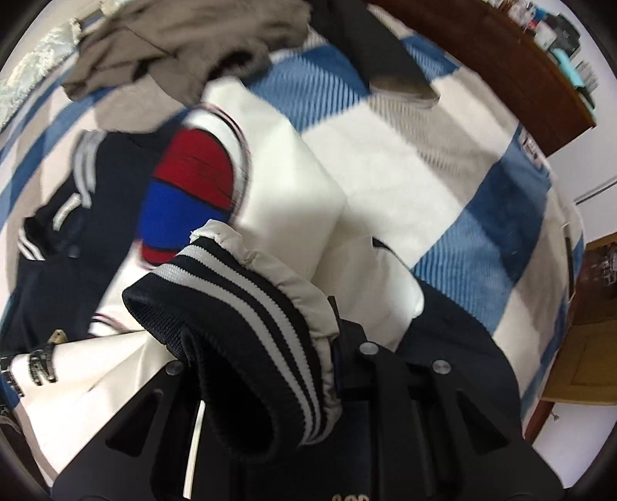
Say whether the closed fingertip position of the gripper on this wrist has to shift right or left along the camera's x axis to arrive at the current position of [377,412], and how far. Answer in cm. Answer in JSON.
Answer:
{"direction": "right", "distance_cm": 1.9}

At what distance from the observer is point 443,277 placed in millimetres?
184

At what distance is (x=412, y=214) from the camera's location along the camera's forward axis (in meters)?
0.194

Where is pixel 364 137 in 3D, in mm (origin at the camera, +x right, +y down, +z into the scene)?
(55, -106, 202)

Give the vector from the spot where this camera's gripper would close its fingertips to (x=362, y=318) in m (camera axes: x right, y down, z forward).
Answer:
(0.037, 0.012, 0.020)

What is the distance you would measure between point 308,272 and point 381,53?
30.0cm

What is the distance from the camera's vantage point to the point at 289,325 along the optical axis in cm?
8.0

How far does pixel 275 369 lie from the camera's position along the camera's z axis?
0.066m

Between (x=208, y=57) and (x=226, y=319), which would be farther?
(x=208, y=57)

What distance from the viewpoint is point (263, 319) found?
7.5 cm

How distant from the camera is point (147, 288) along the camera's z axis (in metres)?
0.068

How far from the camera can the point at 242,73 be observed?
0.210 meters

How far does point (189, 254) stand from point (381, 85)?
0.267 metres

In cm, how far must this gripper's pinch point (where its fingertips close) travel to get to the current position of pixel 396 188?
13.6

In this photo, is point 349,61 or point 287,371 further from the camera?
point 349,61

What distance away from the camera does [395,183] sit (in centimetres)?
19.6

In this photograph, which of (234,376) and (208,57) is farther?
(208,57)

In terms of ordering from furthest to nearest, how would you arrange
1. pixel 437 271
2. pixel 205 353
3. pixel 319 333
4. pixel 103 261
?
1. pixel 437 271
2. pixel 103 261
3. pixel 319 333
4. pixel 205 353

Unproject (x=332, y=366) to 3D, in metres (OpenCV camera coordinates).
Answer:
(0.009, 0.044, 0.080)

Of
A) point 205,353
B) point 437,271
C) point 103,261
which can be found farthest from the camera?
point 437,271

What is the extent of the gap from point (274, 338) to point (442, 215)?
194mm

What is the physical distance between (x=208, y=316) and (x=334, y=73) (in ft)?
0.935

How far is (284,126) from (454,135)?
0.188 meters

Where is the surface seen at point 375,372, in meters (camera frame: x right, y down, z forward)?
(0.022, 0.039, 0.066)

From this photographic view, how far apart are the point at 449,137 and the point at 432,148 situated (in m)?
0.036

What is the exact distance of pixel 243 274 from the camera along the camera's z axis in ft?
0.272

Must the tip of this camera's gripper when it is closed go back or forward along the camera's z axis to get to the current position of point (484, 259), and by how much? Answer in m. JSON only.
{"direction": "forward", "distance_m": 0.058}
